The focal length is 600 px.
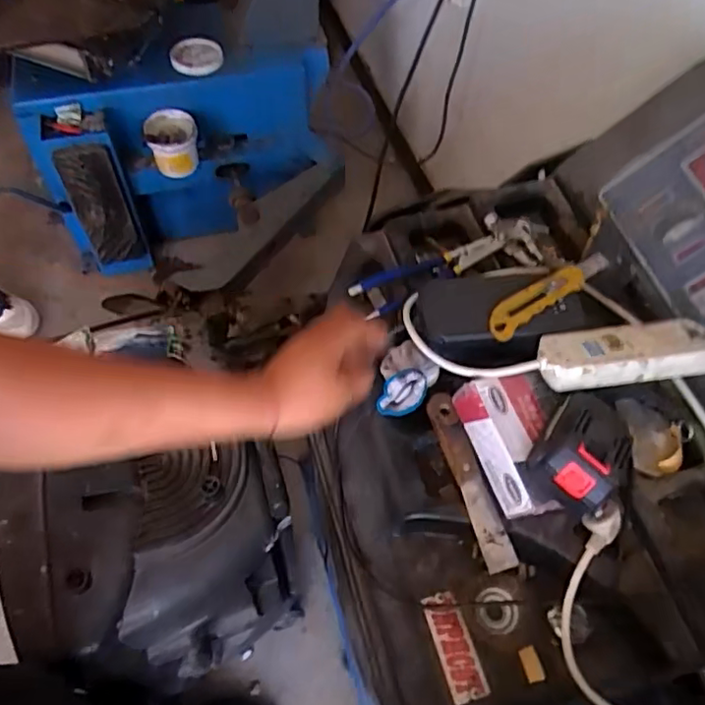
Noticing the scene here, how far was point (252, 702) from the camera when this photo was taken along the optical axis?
1.194 m

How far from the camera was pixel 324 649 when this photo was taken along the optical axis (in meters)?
1.258

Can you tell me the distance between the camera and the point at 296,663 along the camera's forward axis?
4.086 feet

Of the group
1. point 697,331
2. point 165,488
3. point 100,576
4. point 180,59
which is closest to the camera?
point 697,331

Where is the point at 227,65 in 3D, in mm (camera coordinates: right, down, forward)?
(-323, -742, 1553)

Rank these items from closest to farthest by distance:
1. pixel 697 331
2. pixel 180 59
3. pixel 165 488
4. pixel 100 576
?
pixel 697 331
pixel 100 576
pixel 165 488
pixel 180 59

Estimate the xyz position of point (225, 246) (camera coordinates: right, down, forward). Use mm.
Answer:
(-369, -309, 1748)

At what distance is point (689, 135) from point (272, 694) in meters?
1.212

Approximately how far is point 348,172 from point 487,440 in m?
1.418

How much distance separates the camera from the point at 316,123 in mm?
1696

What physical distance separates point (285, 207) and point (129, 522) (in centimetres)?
88.9

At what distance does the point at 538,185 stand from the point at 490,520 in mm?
461

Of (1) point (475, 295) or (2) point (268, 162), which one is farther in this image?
(2) point (268, 162)

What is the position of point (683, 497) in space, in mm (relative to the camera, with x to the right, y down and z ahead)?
(346, 151, 628)

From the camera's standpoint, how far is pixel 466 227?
81.9 centimetres

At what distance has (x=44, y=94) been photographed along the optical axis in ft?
4.494

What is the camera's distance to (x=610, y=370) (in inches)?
23.59

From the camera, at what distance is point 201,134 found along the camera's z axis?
1.525 metres

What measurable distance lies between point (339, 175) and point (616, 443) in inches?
43.93

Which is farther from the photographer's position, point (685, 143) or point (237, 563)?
point (237, 563)

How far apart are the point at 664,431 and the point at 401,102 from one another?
4.097 ft

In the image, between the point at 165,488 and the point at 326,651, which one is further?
the point at 326,651

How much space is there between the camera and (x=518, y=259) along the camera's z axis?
75.5 centimetres
